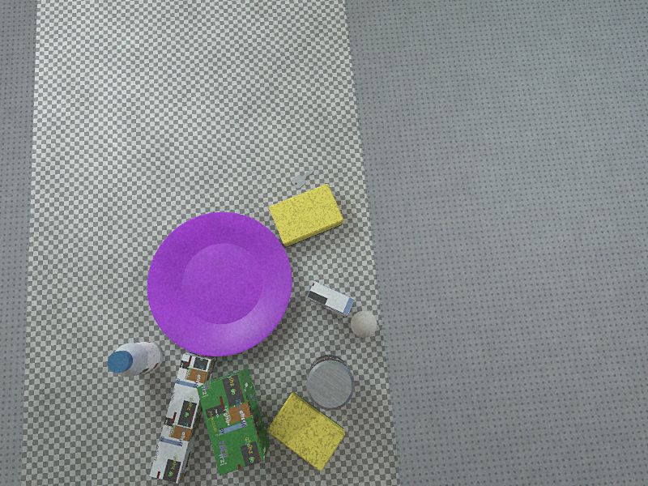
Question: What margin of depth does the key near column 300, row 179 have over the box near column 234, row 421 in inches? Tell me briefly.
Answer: The key near column 300, row 179 sits 5.8 in further back.

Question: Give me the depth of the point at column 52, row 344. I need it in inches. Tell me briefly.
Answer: 28.2 in from the camera.

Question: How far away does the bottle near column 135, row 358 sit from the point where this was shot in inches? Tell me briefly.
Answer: Approximately 24.6 in.

